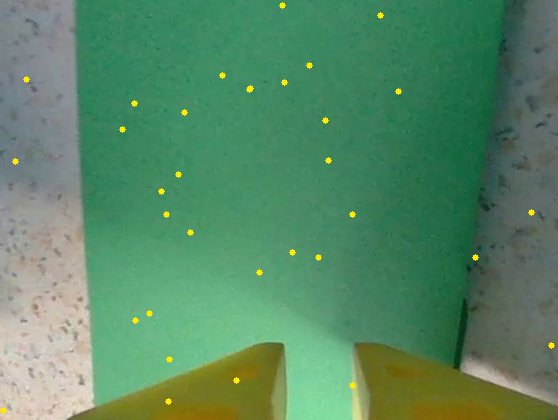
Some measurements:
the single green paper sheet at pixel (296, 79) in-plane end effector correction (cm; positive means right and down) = (+0, -4)
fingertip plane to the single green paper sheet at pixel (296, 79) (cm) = 3
